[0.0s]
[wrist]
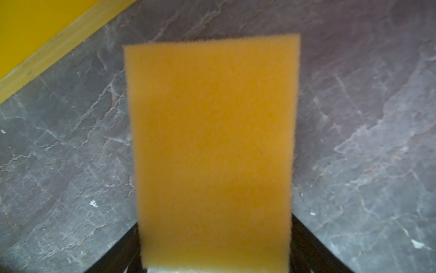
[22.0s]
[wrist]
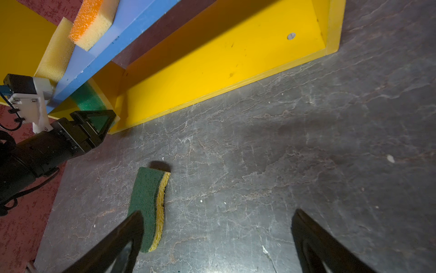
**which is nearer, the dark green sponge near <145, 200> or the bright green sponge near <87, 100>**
dark green sponge

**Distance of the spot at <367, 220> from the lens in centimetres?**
12.8

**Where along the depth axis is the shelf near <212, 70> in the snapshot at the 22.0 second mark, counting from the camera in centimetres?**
26.0

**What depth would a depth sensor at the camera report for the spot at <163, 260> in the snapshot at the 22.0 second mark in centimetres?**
22.5

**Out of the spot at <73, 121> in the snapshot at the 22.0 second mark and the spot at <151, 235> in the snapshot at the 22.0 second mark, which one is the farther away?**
spot at <73, 121> in the snapshot at the 22.0 second mark

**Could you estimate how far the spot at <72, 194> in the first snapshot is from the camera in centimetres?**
10.9

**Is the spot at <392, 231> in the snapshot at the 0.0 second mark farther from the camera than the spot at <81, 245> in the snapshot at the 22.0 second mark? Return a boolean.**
False

